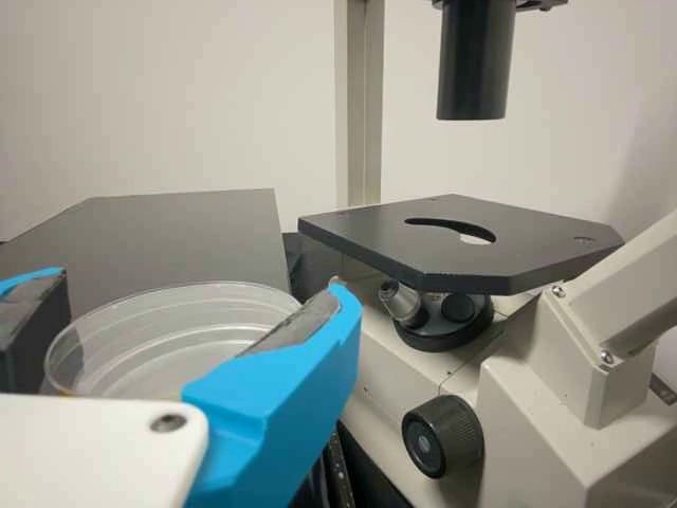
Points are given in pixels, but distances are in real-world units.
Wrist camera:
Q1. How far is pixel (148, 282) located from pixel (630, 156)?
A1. 69.7 centimeters.

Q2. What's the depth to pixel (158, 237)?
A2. 44.8 centimeters.

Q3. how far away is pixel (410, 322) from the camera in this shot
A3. 34.5 centimeters.

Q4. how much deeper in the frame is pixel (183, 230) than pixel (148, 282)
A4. 14.0 centimeters.

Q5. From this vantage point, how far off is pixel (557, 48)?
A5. 75.6 centimeters.

